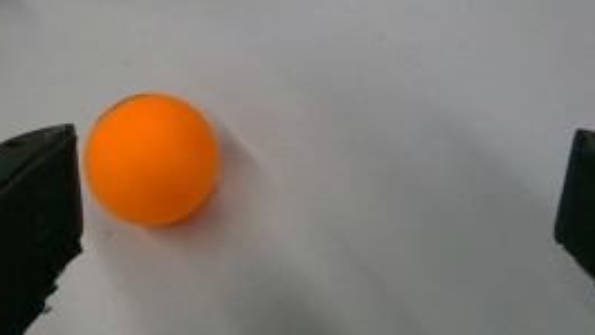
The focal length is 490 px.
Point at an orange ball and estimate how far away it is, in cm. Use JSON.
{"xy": [151, 151], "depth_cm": 13.4}
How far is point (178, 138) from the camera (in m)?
0.14
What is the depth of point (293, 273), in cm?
14.6
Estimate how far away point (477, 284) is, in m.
0.14
